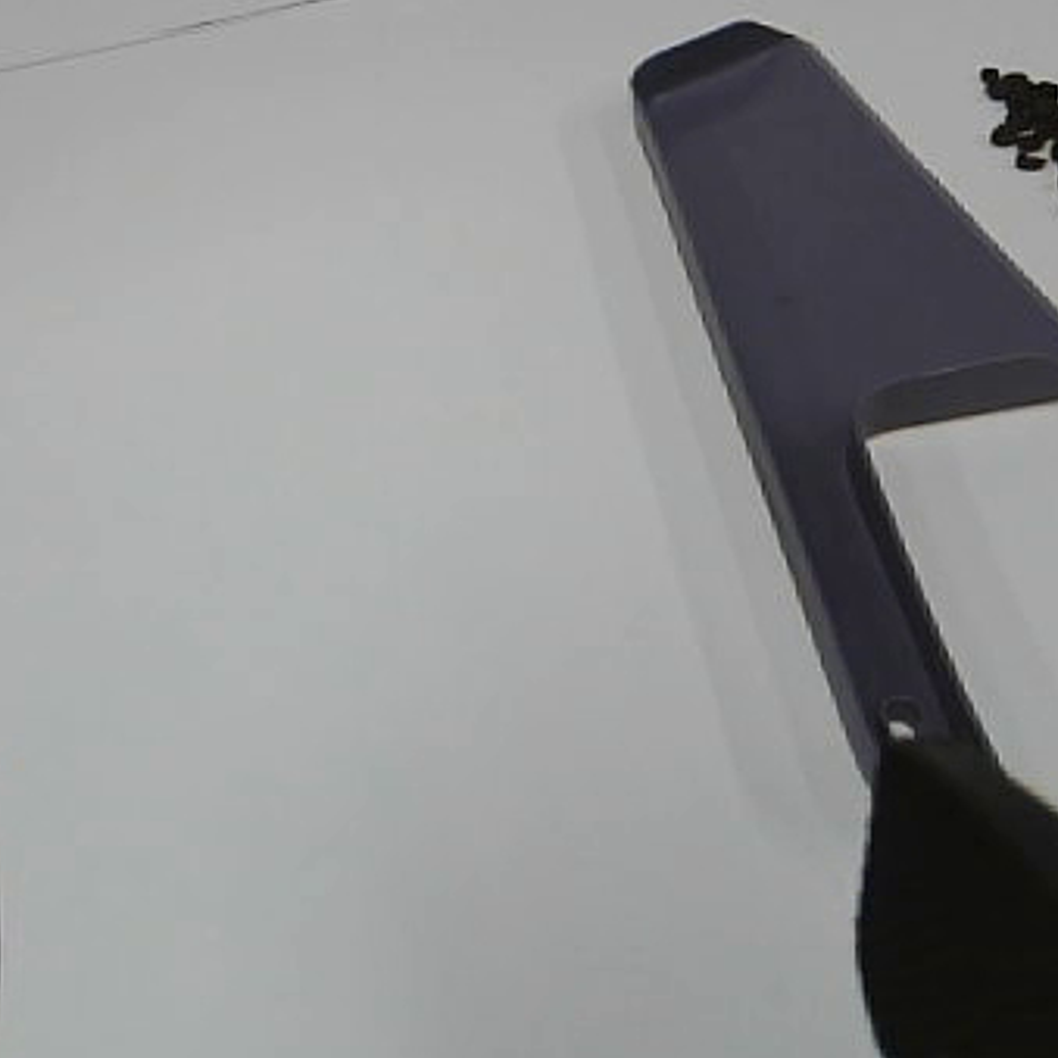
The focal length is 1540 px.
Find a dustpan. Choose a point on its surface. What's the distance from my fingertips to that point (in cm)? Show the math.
Where the fingertips would meet: at (417, 857), depth ≈ 12.1 cm
Dustpan: at (844, 288), depth ≈ 52.9 cm
Forward = object depth - fingertip depth = 52.9 - 12.1 = 40.8 cm
Right of the fingertips ≈ 14.6 cm
Down from the fingertips ≈ -8.8 cm
Distance = sqrt(forward^2 + right^2 + down^2) = sqrt(40.8^2 + 14.6^2 + (-8.8)^2) = 44.2 cm
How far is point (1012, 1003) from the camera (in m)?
0.096
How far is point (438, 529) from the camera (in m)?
0.481
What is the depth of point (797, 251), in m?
0.543
